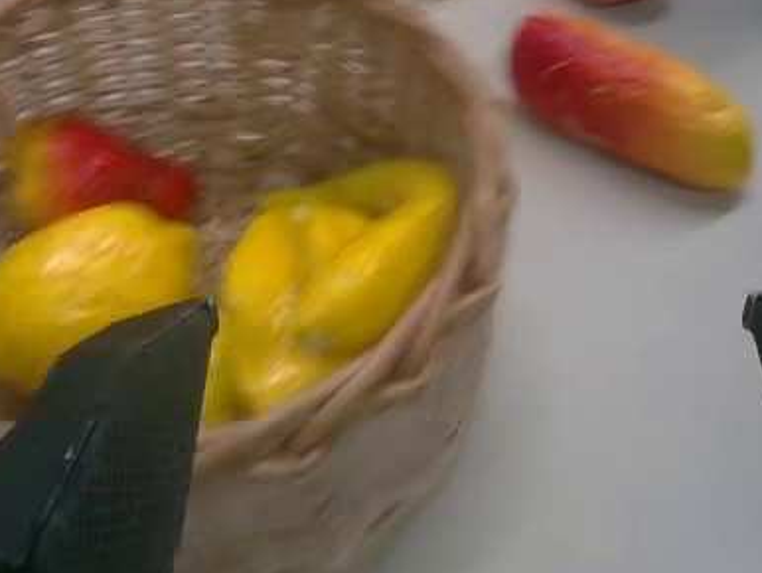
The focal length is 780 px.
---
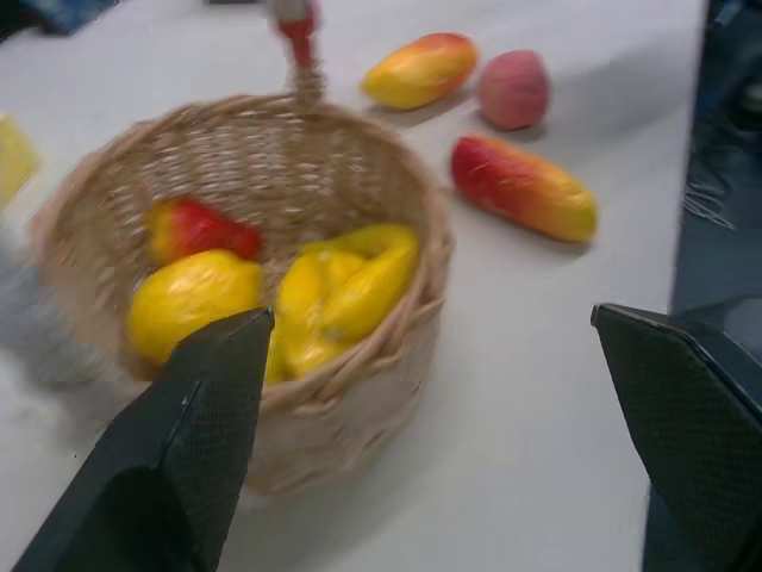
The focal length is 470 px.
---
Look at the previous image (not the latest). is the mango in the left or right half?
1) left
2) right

2

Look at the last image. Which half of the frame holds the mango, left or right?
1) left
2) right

2

